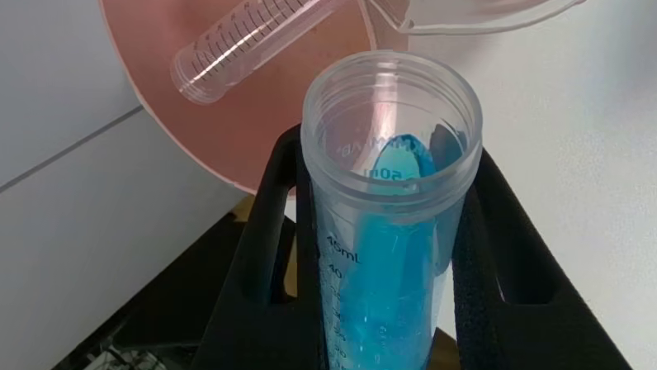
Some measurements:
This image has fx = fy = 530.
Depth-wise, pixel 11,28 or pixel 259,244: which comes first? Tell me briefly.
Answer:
Of pixel 11,28 and pixel 259,244, the shallower in depth is pixel 259,244.
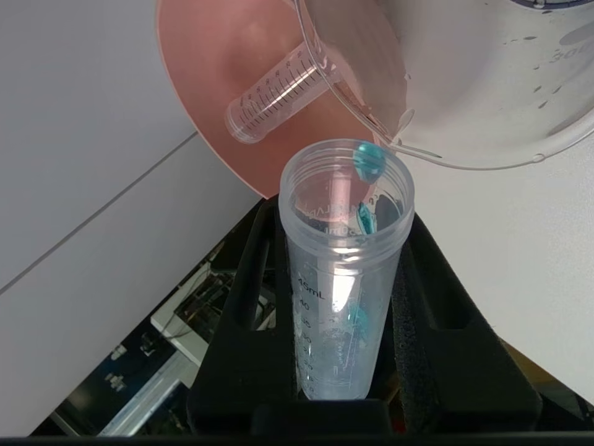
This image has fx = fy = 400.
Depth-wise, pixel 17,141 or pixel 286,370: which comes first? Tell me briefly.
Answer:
Of pixel 17,141 and pixel 286,370, the shallower in depth is pixel 286,370.
